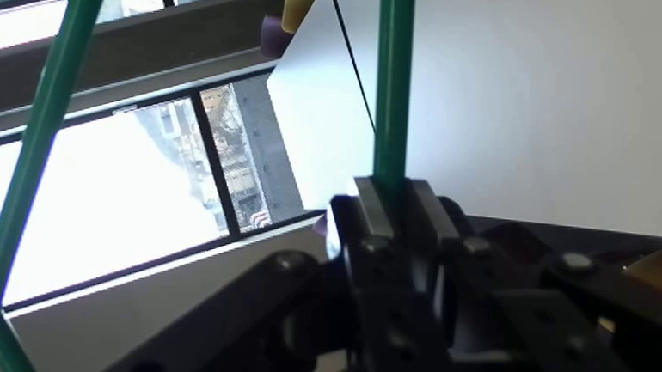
Guess how far point <524, 192> is from the lens.
[A] 0.81 m
[B] 0.57 m
[C] 1.16 m
C
I need the actual distance from point <111, 117> to point <303, 91>, not the on-screen one.
[A] 1.53 m
[B] 0.54 m
[C] 1.08 m
[D] 0.76 m
A
How far off is point <85, 203> from whoever took this picture?
[A] 1.80 m
[B] 6.36 m
[C] 3.38 m
[D] 0.95 m
C
